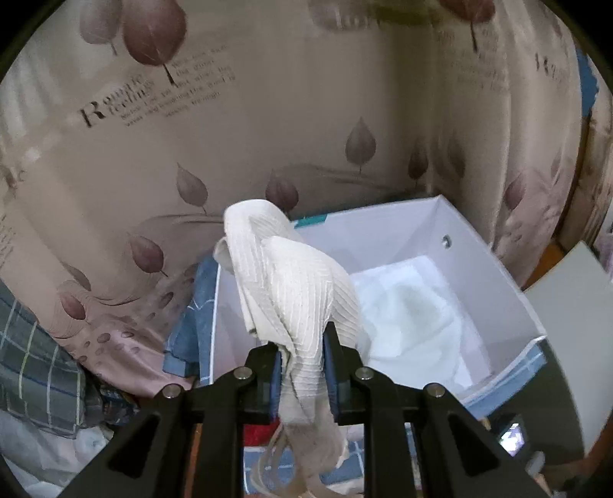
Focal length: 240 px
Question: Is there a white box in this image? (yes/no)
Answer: Yes.

